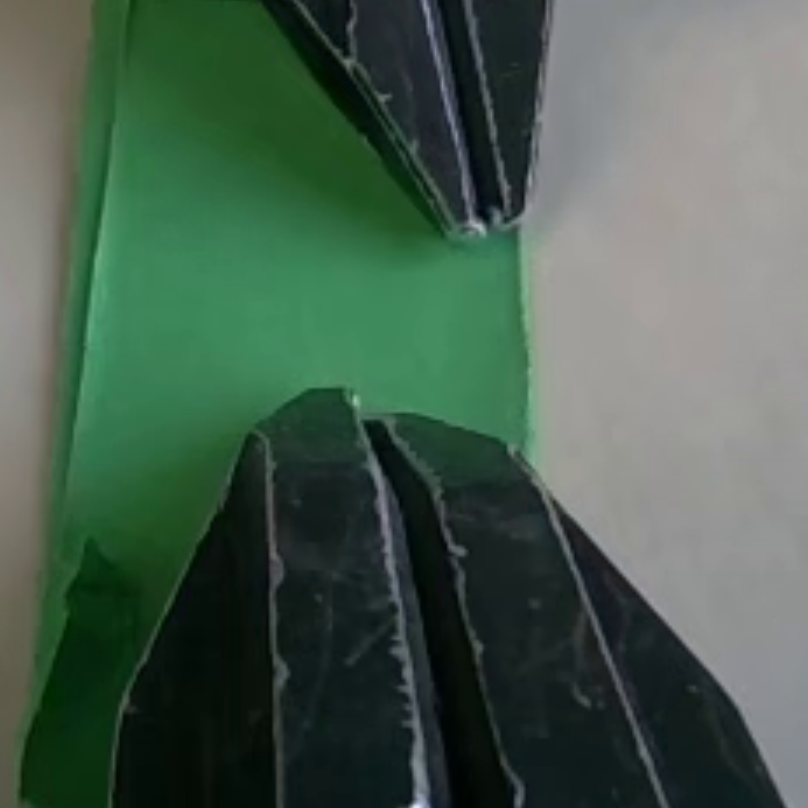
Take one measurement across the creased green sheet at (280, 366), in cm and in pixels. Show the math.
Actual size ≈ 3.8 cm
Endpoints: (68, 346), (525, 390)
Size in pixels = √((525 − 68)² + (390 − 346)²) = 459 px
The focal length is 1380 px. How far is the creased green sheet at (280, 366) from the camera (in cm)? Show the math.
Distance from the camera = focal length × actual size ÷ size in pixels = 1380 × 3.8 ÷ 459 = 11.4 cm
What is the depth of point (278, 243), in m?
0.12
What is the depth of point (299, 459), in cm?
8.0
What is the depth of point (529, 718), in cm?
6.3
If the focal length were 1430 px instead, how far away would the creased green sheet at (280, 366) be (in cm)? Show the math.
Distance from the camera = focal length × actual size ÷ size in pixels = 1430 × 3.8 ÷ 459 = 11.8 cm
